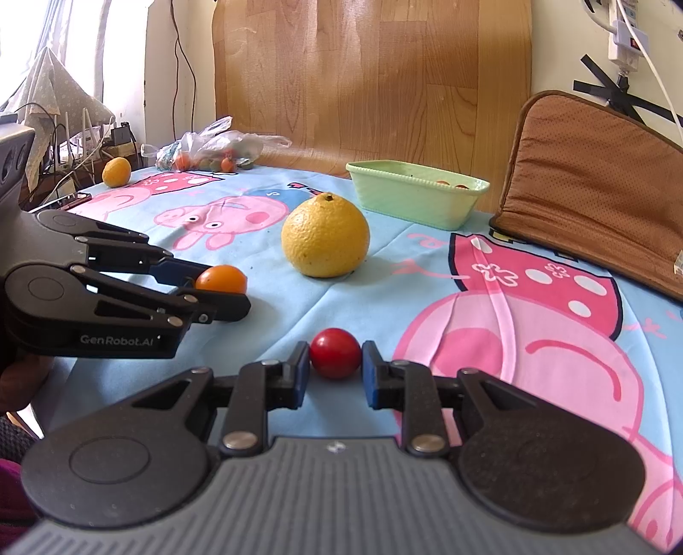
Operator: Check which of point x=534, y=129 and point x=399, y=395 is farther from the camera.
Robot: point x=534, y=129
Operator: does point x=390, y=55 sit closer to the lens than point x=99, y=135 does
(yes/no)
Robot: yes
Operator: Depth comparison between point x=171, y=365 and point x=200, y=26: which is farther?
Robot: point x=200, y=26
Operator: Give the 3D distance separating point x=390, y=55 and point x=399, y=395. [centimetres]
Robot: 57.4
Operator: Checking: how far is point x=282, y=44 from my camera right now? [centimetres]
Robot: 57.3
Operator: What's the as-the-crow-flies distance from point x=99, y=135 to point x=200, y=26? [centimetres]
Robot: 46.2
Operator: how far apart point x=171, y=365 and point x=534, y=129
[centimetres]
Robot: 55.2
